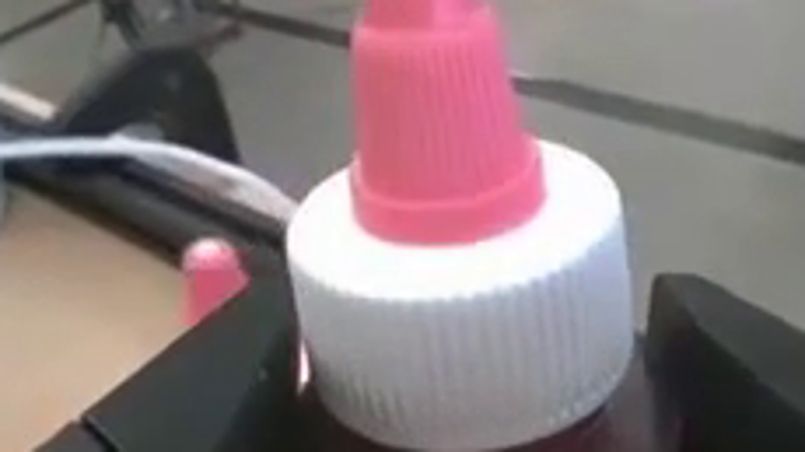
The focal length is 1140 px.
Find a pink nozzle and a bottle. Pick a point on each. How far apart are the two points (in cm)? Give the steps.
Pink nozzle: at (446, 173), depth: about 8.4 cm
Bottle: at (484, 411), depth: about 8.4 cm
Offset in the image plane: about 1.8 cm
Depth offset = 8.4 - 8.4 = 0.0 cm
Distance = sqrt(offset in the image plane^2 + depth offset^2) = sqrt(1.8^2 + 0.0^2) = 1.8 cm
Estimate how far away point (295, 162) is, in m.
2.159
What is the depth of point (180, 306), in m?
0.351
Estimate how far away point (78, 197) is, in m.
0.411
